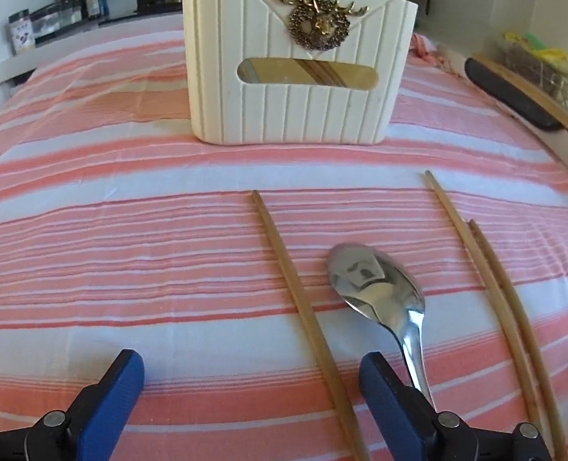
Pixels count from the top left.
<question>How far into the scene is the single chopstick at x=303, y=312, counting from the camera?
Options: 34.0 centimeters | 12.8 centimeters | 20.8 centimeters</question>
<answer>12.8 centimeters</answer>
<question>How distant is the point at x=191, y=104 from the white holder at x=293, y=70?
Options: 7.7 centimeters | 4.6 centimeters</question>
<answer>7.7 centimeters</answer>
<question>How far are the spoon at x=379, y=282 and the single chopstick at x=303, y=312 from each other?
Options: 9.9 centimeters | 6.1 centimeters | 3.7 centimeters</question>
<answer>3.7 centimeters</answer>
